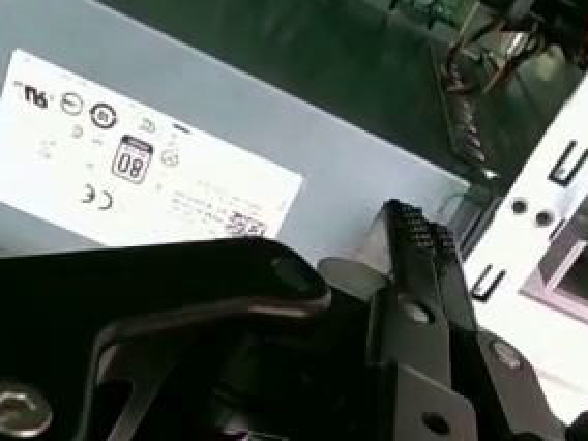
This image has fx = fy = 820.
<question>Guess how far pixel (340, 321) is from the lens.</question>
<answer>12.0 centimetres</answer>
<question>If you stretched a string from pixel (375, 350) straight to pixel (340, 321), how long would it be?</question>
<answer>1.5 centimetres</answer>
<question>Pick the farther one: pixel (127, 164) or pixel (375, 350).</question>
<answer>Pixel (127, 164)</answer>
